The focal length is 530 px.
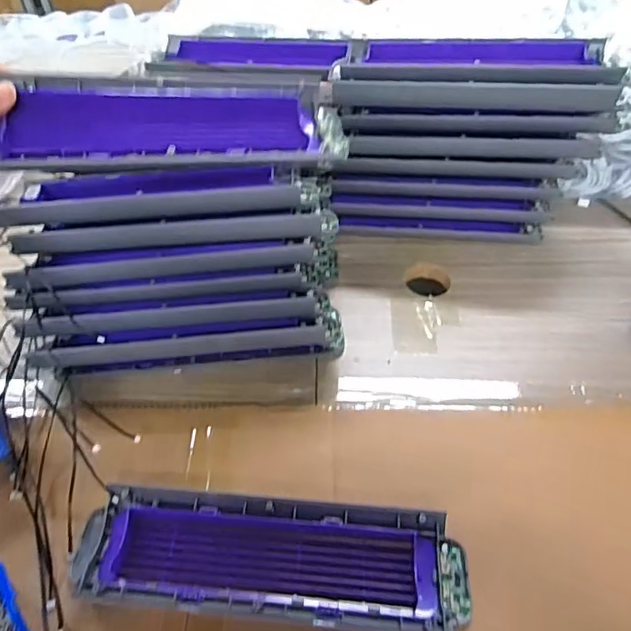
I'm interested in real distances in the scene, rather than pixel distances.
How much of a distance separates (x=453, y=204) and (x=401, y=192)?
0.064 meters

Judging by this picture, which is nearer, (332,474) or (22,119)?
(22,119)

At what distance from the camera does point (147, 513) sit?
0.418 m

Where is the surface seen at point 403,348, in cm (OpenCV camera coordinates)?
(9.1, 3.4, 54.8)

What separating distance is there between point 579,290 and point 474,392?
0.198m

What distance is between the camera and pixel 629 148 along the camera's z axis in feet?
2.159

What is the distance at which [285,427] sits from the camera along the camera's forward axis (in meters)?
0.489

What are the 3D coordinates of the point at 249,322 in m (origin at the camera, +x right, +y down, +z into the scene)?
(-0.061, 0.007, 0.483)

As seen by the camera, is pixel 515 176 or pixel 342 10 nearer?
pixel 515 176

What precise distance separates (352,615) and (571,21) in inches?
28.03

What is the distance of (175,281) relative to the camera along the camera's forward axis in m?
0.486

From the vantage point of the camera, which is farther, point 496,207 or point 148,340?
point 496,207

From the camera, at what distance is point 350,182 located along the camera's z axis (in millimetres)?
606

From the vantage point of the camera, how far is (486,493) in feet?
1.517

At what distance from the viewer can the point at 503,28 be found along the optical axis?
0.708 m

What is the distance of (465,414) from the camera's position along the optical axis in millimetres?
493

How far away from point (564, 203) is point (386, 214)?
10.37 inches

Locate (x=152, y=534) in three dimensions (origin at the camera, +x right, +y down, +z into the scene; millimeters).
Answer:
(-128, 172, 411)

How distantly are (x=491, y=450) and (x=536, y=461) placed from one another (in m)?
0.037

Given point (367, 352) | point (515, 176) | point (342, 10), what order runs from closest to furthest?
point (367, 352), point (515, 176), point (342, 10)

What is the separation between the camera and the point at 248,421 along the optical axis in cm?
49.2

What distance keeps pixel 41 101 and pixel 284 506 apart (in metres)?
0.357

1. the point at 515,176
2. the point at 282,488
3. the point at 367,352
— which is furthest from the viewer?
the point at 515,176
